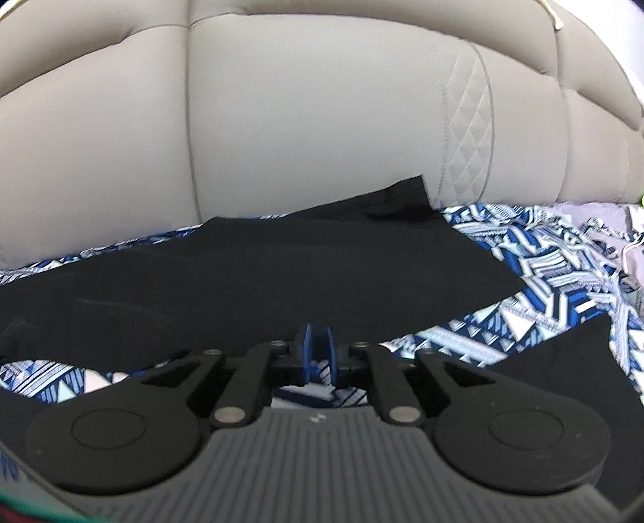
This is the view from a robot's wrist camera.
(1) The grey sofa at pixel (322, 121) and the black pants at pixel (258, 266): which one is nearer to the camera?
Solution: The black pants.
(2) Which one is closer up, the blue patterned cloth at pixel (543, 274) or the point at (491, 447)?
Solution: The point at (491, 447).
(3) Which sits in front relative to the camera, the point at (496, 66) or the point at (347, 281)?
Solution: The point at (347, 281).
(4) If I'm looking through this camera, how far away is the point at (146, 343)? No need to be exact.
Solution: 18cm.
